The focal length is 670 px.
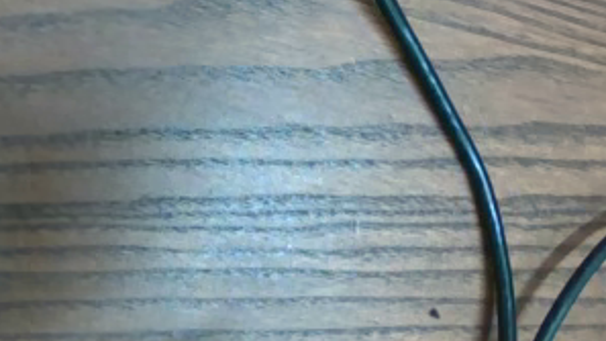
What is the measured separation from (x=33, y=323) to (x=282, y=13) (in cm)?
9.8

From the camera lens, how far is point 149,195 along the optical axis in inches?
6.35

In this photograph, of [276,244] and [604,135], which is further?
[604,135]

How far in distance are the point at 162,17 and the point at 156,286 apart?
66 mm

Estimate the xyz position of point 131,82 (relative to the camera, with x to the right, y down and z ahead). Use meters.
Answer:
(-0.042, -0.021, 0.162)

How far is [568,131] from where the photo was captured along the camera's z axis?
19.6 cm

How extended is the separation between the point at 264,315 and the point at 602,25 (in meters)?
0.132

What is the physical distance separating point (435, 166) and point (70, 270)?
3.89 inches

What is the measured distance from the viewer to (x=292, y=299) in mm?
169

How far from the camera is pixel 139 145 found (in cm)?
16.2

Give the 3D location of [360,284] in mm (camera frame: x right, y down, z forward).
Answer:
(15, 30, 174)

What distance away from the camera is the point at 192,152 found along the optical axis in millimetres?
165

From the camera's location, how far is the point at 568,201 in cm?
19.4

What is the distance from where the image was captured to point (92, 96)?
160 mm

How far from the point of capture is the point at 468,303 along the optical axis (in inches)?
7.17

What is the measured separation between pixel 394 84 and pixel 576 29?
2.42 inches

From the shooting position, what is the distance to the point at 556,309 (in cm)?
18.5

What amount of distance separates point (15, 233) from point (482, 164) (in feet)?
0.404

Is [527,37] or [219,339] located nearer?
[219,339]

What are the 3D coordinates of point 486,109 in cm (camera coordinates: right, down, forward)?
(5.1, -1.7, 18.9)

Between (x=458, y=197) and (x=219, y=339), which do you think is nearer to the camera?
(x=219, y=339)
